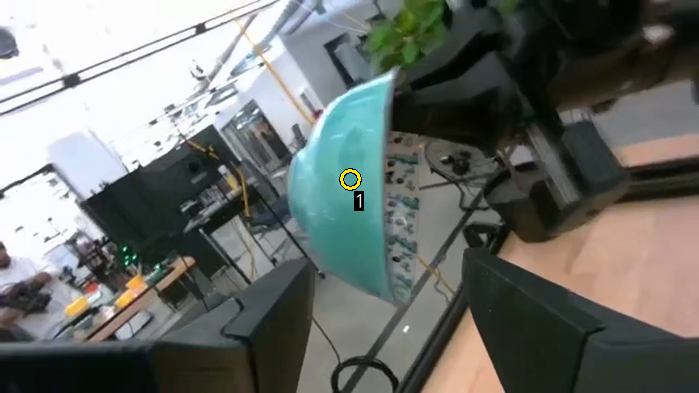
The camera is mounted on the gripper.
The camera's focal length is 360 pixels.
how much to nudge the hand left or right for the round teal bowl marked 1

11 mm left

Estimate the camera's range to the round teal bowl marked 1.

139 mm

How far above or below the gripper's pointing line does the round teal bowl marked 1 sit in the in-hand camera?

15 mm up

